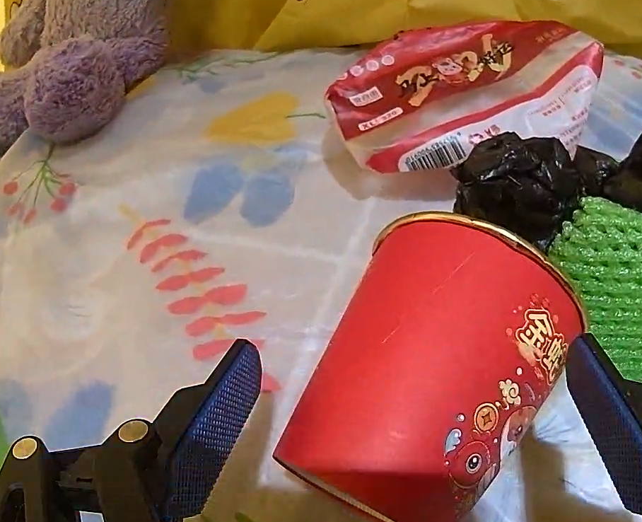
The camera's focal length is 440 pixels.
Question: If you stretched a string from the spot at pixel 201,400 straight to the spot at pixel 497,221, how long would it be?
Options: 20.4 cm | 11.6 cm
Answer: 11.6 cm

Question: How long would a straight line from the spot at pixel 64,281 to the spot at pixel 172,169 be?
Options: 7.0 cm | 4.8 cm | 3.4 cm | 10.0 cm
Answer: 10.0 cm

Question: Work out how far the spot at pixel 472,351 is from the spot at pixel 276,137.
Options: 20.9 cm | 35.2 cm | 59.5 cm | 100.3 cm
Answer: 20.9 cm

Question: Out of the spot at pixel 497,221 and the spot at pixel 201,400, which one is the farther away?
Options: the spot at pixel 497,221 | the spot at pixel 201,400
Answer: the spot at pixel 497,221

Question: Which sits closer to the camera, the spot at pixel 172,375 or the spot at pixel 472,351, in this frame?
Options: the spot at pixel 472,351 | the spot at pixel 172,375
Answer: the spot at pixel 472,351

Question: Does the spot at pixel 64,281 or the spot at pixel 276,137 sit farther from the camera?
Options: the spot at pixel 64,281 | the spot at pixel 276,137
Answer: the spot at pixel 276,137

